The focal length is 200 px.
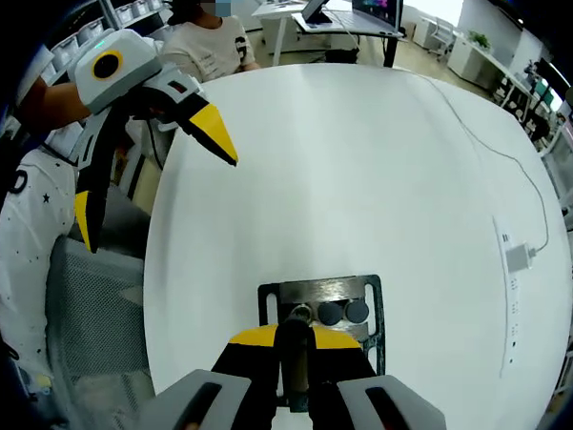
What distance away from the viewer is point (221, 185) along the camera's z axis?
28.0 cm

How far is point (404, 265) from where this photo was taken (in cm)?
20.9

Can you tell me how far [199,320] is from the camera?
207mm

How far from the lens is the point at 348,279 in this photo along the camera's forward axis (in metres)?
0.17

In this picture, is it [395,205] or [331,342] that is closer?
[331,342]

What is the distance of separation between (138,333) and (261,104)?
1.497ft

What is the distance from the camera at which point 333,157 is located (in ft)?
0.92

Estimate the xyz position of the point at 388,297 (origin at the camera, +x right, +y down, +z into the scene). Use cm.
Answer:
(11.7, 9.3, 19.7)

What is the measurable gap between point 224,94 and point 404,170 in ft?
1.30

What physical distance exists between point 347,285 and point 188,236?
0.21 metres

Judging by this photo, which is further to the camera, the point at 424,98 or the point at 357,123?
the point at 424,98

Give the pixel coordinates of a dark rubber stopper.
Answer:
(296, 323)

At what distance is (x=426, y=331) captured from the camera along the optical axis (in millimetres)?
172

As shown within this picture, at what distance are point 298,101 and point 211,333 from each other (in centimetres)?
39.9

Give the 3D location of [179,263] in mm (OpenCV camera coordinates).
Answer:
(-144, 63, 239)

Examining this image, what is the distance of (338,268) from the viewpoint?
8.58 inches

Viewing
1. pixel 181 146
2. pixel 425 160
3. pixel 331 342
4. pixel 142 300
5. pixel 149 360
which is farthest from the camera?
pixel 181 146

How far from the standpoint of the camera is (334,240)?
0.23 m
